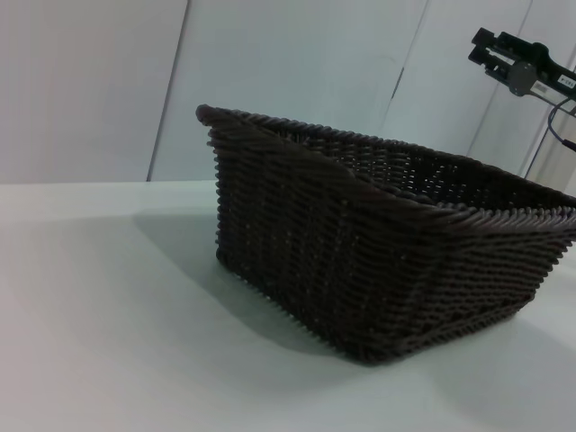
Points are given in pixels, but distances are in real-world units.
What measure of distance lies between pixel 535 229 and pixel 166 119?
1.095 feet

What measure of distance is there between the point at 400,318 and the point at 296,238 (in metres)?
0.079

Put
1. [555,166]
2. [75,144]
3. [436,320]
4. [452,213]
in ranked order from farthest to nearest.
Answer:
1. [555,166]
2. [75,144]
3. [436,320]
4. [452,213]

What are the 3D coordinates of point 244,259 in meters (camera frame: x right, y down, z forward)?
(-0.027, 0.029, 0.388)

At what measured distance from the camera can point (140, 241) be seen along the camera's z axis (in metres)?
0.412

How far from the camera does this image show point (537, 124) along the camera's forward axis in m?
1.062

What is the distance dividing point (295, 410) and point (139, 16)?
1.109 feet

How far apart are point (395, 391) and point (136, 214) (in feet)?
0.833

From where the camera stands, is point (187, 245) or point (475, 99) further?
point (475, 99)

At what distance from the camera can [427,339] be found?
14.41 inches

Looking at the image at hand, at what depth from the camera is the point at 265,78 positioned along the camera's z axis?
56.5 centimetres

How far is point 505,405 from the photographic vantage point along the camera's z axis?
34.2 centimetres

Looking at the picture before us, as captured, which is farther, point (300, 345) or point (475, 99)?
point (475, 99)

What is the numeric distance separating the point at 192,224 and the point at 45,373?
0.233 metres

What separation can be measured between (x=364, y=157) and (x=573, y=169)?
0.751 metres

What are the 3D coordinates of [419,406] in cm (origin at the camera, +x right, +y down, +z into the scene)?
(7.8, 10.6, 31.3)

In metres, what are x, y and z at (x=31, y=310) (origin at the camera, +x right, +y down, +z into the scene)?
(-0.133, 0.049, 0.294)

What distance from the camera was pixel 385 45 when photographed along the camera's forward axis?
0.662 meters

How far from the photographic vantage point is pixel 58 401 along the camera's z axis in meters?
0.238

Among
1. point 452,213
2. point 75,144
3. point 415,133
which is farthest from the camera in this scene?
point 415,133

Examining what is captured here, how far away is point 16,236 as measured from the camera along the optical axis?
1.194 feet

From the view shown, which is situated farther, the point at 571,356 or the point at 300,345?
the point at 571,356

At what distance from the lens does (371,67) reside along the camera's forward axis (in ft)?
2.179
